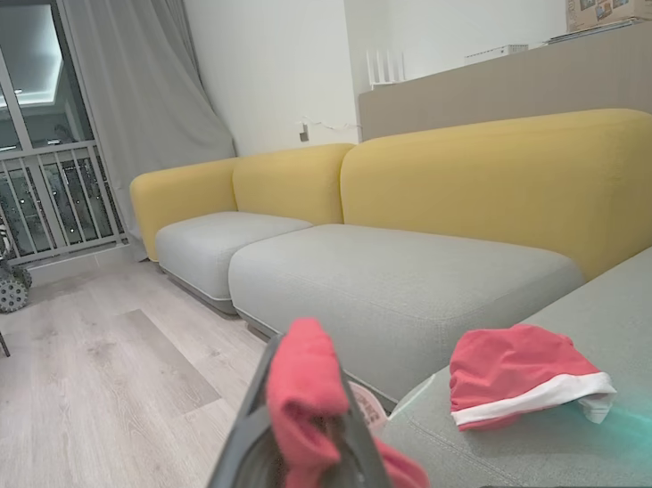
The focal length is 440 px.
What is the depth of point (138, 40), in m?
3.468
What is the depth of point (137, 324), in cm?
219.8
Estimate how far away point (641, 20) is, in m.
1.297
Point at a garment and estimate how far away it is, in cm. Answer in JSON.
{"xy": [522, 371], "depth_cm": 49.5}
